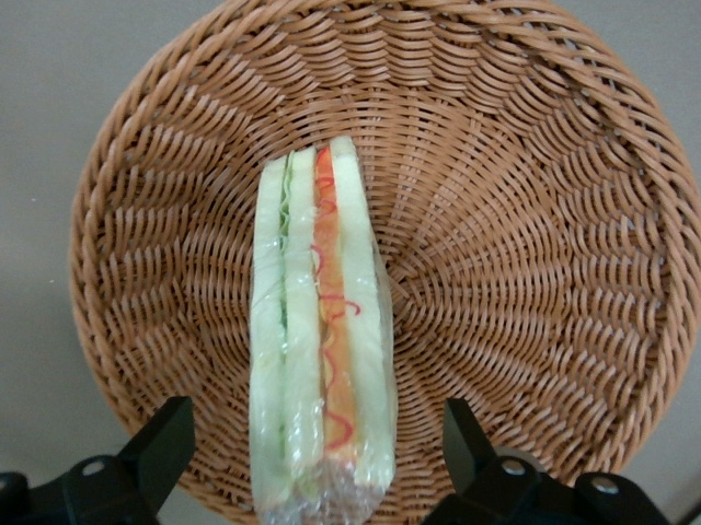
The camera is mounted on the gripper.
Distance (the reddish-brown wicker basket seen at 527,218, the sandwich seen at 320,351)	13.8 cm.
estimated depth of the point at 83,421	29.2 cm.
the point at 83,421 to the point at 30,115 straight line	20.0 cm.
